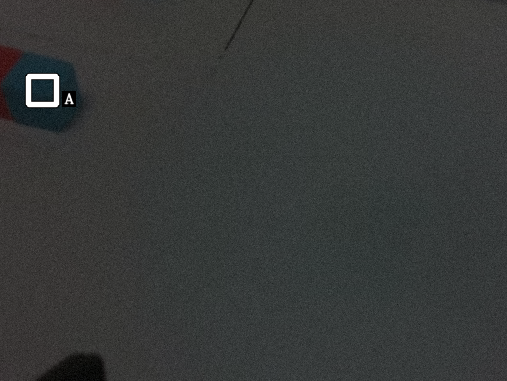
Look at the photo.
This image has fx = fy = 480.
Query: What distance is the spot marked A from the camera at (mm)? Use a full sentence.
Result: The spot marked A is at a depth of 406 mm.
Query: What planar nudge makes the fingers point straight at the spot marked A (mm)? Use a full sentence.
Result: The sideways and vertical offset from the gripper's axis to the spot marked A is 218 mm to the left and 25 mm up.
